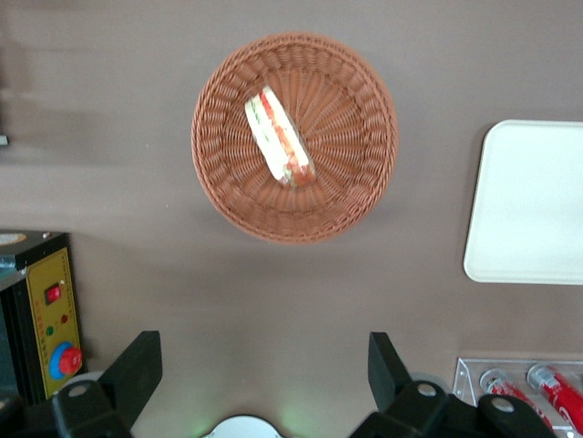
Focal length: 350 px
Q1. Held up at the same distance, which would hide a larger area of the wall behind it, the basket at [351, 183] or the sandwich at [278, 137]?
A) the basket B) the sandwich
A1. A

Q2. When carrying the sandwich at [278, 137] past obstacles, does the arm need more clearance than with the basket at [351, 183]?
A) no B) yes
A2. A

